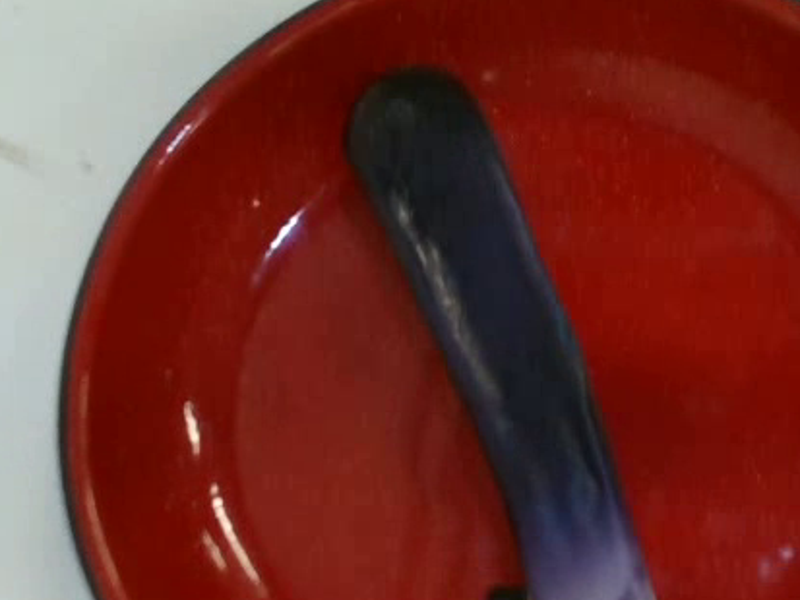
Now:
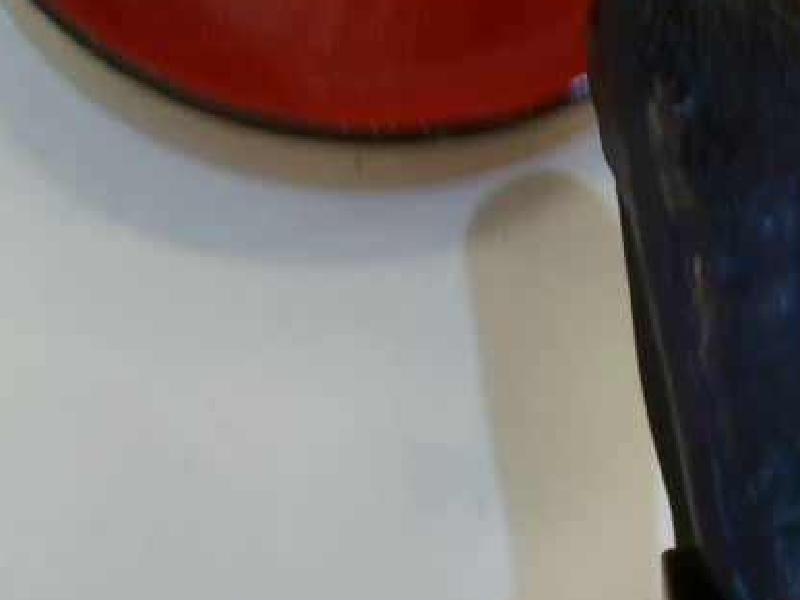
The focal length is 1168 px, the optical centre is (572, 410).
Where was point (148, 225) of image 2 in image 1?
out of view
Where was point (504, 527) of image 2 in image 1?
out of view
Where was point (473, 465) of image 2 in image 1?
out of view
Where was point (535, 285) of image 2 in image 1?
out of view
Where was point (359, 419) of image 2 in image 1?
out of view
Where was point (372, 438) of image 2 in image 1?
out of view
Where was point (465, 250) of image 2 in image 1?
out of view
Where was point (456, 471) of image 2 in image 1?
out of view
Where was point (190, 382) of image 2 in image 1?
out of view
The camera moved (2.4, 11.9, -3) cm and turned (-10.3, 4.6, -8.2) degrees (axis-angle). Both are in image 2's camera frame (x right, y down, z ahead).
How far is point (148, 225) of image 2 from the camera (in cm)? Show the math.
Match in image 1: out of view, so can't triangulate
Depth ≈ 33.3 cm
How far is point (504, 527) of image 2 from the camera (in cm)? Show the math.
Match in image 1: out of view, so can't triangulate
Depth ≈ 32.1 cm
